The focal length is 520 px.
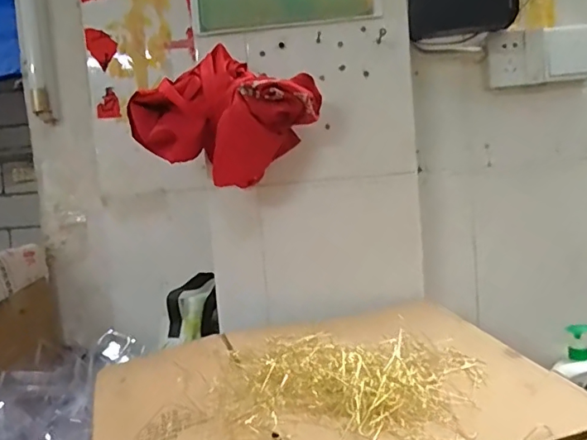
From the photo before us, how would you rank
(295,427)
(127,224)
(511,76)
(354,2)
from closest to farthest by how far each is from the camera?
(295,427)
(354,2)
(511,76)
(127,224)

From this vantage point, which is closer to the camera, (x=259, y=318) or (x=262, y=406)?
(x=262, y=406)

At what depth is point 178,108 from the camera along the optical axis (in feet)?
2.503

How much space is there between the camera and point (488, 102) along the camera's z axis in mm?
955

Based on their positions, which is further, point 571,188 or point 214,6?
point 571,188

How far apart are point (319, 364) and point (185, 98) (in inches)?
16.47

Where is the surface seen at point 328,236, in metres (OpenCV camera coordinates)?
(0.056, 0.028, 0.855)

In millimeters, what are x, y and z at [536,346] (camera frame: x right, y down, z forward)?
(458, 240, 1013)

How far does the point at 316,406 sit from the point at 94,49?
31.82 inches

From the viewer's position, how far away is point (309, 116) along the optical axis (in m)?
0.741

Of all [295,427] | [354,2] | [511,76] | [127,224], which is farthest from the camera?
[127,224]

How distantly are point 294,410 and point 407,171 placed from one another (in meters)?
0.445

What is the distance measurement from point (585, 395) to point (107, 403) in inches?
21.08

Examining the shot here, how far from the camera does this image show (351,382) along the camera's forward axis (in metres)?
0.566

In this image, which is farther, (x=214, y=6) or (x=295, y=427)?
(x=214, y=6)

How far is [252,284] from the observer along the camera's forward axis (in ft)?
2.862

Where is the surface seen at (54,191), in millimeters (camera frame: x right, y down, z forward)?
(-493, -59, 1036)

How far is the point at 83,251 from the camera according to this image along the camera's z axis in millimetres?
1061

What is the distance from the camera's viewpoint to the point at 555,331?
3.305 ft

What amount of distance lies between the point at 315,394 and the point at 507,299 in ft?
1.957

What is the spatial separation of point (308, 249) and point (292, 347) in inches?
8.74

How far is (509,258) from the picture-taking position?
39.91 inches

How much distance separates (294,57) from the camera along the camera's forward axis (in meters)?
0.843
